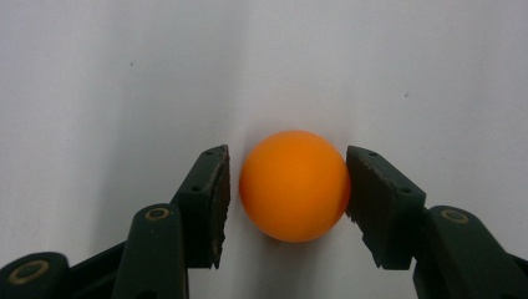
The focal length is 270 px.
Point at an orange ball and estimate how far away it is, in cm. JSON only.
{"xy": [295, 186], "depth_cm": 7.5}
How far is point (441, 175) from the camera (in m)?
0.121
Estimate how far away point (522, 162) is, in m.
0.119
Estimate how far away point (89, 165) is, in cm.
12.9
